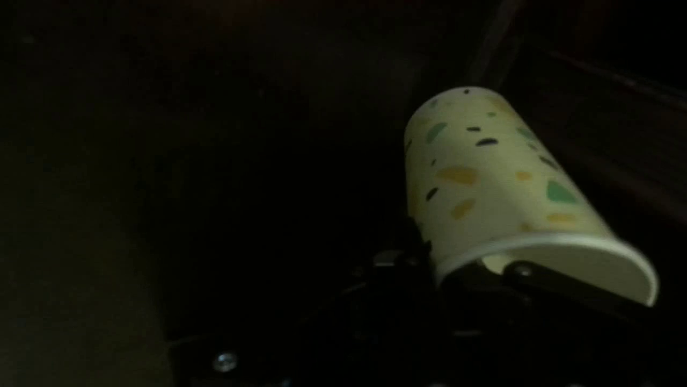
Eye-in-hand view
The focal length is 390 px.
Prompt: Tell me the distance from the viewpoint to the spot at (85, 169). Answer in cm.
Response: 14.9 centimetres

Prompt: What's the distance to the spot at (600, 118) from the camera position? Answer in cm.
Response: 19.5 centimetres

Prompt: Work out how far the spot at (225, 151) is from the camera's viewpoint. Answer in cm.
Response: 17.5 centimetres

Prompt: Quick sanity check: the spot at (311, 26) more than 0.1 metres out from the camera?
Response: Yep

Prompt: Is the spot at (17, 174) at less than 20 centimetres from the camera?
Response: Yep

